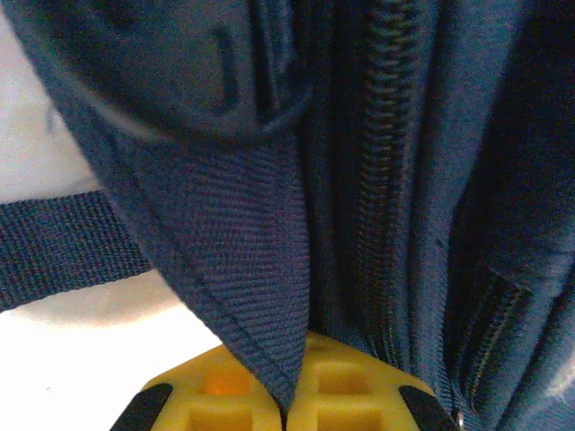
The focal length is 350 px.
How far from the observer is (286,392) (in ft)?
0.202

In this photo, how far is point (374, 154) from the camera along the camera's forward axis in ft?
0.220

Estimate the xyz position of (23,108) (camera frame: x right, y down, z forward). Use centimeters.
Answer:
(-5.4, -2.3, 7.4)

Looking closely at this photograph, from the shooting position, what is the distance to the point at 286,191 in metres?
0.069

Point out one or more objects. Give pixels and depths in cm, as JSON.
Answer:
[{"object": "zip", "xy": [373, 179], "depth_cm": 6.9}]

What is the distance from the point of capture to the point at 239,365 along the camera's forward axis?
7.2cm

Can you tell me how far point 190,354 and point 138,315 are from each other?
0.88 inches

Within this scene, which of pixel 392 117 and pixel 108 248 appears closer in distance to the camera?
pixel 392 117

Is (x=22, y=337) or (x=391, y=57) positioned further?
(x=22, y=337)

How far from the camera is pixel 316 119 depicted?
0.071 metres

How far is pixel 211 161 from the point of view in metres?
0.057

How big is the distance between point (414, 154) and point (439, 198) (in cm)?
1.2

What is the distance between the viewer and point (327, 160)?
0.073 m

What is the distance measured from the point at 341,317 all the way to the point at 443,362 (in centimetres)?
3.1

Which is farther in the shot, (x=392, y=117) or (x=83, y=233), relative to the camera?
(x=83, y=233)

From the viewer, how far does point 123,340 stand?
0.322 ft

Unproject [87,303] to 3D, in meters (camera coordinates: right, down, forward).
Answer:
(-0.050, 0.022, 0.091)
